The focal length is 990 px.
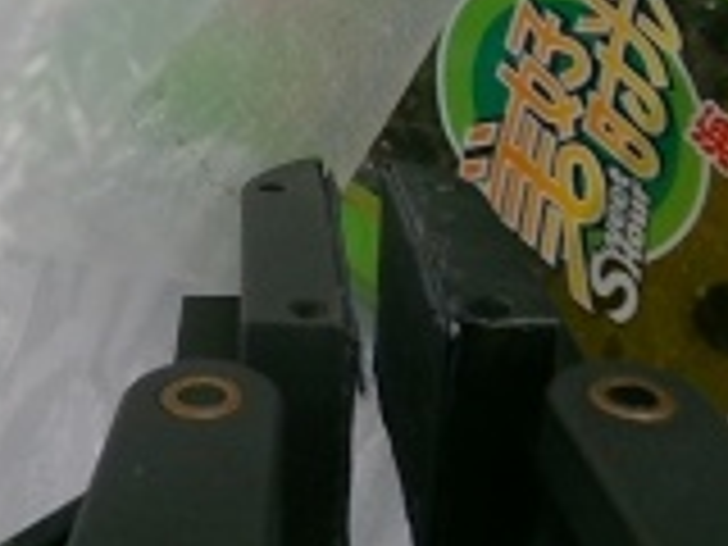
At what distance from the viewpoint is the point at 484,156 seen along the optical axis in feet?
0.491

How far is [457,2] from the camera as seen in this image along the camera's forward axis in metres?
0.156

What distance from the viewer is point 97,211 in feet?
0.401

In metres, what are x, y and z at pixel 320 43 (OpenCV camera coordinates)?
(-0.007, -0.033, 0.142)

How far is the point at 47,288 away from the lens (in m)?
0.115

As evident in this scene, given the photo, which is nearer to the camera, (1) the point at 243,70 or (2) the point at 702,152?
(1) the point at 243,70

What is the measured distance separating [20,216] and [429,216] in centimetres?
5.6

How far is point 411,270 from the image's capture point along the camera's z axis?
8.7 cm

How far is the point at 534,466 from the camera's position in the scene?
8.0cm

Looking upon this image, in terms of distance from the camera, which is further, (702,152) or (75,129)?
(702,152)

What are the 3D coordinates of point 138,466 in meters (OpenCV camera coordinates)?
(-0.015, 0.013, 0.065)

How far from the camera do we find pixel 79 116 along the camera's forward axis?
0.417 ft

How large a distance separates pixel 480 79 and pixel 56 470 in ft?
0.285

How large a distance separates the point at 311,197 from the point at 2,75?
0.194ft

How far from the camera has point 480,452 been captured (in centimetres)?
8.0

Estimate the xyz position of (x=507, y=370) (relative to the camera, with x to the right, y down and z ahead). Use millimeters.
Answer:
(11, 7, 78)

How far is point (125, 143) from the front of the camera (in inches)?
5.02

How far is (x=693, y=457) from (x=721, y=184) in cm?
11.3

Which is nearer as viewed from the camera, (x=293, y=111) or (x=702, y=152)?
(x=293, y=111)

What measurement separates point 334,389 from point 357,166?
0.059m

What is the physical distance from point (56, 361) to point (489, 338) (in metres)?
0.056
